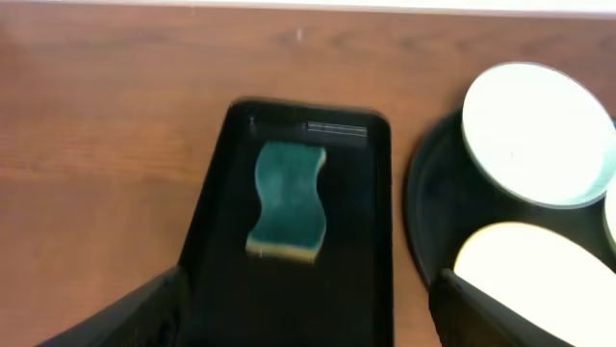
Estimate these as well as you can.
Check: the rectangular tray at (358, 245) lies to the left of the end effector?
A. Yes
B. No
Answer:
B.
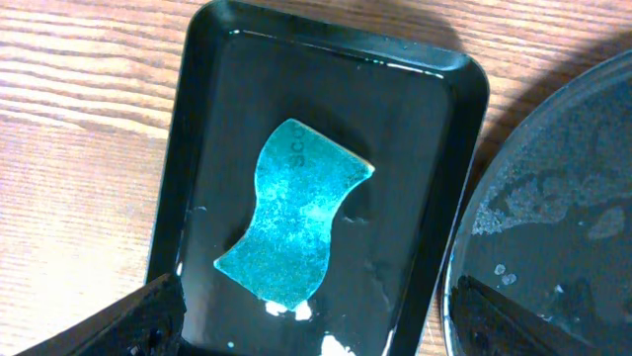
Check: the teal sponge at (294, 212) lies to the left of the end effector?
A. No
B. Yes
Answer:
B.
